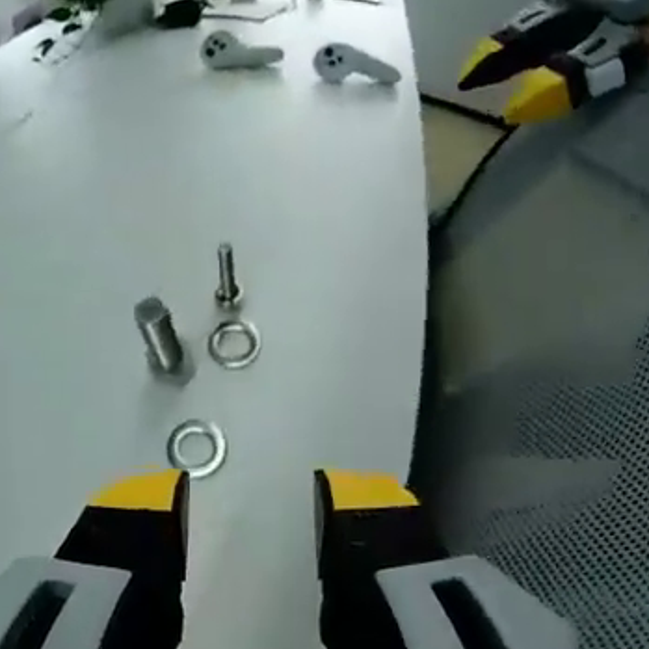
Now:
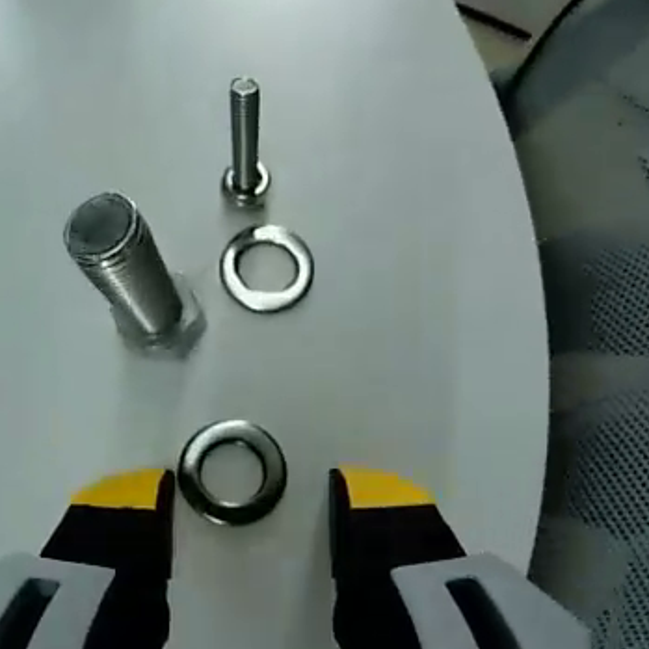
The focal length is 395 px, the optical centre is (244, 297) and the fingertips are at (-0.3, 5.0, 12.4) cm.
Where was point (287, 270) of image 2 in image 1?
[246, 346]
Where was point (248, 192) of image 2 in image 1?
[230, 300]
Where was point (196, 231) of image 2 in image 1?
[195, 313]
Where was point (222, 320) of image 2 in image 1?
[205, 368]
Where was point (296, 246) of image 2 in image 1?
[254, 334]
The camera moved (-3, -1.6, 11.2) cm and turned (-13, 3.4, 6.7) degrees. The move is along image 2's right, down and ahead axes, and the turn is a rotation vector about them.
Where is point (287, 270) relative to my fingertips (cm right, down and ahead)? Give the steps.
Match in image 1: (246, 346)
Lens distortion: small
With the camera's turn undone = (246, 346) rotated by (13, -3.4, -6.7) degrees = (223, 257)
Parallax in x = 223 - 287 = -64 px
Pixels from centre = 223 - 244 = -21 px
Depth = (focal length * move right - pixels from centre * move ahead) / parallax = (395 * (-3) - (-21) * 11.2) / (-64) = (-1185 - (-235.2)) / (-64) = -949.8 / (-64) = 14.8 cm
Right of the camera = (x - centre x) * depth / focal length = (287 - 244) * 14.8 / 395 = 1.6 cm
Down from the camera = (y - centre y) * depth / focal length = (270 - 297) * 14.8 / 395 = -1.0 cm
From the fingertips = (right, down, depth) - fingertips = (1.6, -1.0, 14.8) - (-0.3, 5.0, 12.4) = (1.9, -6.0, 2.4) cm
If I closed now, would that point be between the fingertips? no
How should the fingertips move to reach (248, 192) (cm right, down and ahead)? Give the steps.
Match in image 1: (230, 300)
Lens distortion: small
With the camera's turn undone = (230, 300) rotated by (13, -3.4, -6.7) degrees = (201, 212)
Parallax in x = 201 - 248 = -47 px
Pixels from centre = 201 - 244 = -43 px
Depth = (focal length * move right - pixels from centre * move ahead) / parallax = (395 * (-3) - (-43) * 11.2) / (-47) = (-1185 - (-481.6)) / (-47) = -703.4 / (-47) = 15.0 cm
Right of the camera = (x - centre x) * depth / focal length = (248 - 244) * 15.0 / 395 = 0.2 cm
Down from the camera = (y - centre y) * depth / focal length = (192 - 297) * 15.0 / 395 = -4.0 cm
From the fingertips = (right, down, depth) - fingertips = (0.2, -4.0, 15.0) - (-0.3, 5.0, 12.4) = (0.5, -9.0, 2.6) cm
If I closed now, would that point be between the fingertips? no
